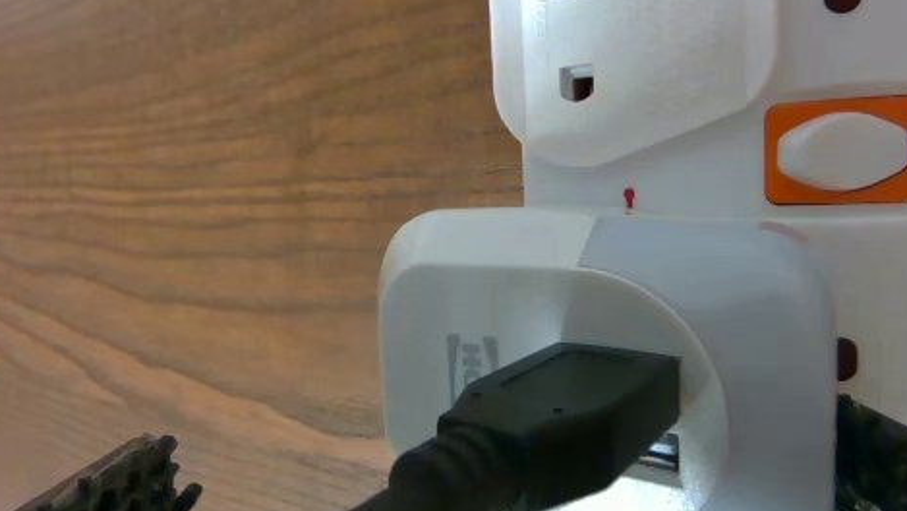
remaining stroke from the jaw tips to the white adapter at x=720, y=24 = 3.0 cm
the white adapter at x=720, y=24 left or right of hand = right
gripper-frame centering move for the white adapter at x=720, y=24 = right 4.0 cm and up 6.2 cm
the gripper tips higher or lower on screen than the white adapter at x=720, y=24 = lower
